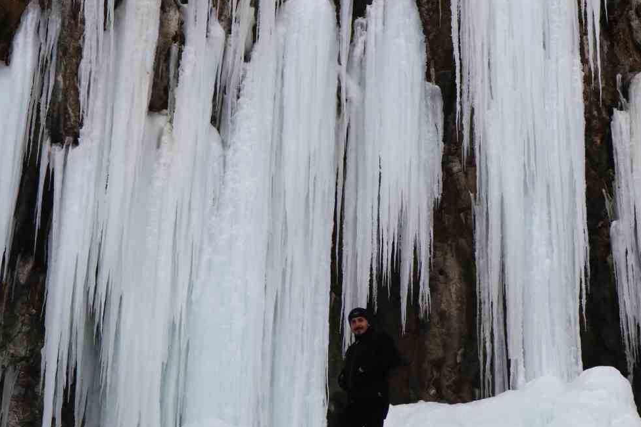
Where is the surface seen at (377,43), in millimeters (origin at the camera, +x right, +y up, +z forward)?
(685, 2048, 11001)

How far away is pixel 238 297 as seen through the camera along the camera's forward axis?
975 cm

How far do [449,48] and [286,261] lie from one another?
340 centimetres

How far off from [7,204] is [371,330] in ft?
15.6

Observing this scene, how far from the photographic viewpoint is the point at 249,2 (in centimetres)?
1069

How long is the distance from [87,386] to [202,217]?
2.33 metres

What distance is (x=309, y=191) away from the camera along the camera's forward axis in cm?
1033

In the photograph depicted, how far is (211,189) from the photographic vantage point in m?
10.1

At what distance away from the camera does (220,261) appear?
9.87 meters

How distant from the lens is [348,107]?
1095cm

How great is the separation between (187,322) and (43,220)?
7.33 ft

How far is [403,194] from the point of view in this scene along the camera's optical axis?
1055 cm

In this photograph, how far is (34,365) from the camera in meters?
11.0

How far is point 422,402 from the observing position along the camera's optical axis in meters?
9.35

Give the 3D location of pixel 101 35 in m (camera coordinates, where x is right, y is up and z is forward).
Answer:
(-2.38, 1.94, 9.88)

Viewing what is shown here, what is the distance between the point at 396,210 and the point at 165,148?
8.86 feet

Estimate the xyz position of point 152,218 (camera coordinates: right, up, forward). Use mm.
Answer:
(-1816, -53, 9900)

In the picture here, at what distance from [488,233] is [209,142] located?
3373 millimetres

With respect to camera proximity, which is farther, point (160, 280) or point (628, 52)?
point (628, 52)
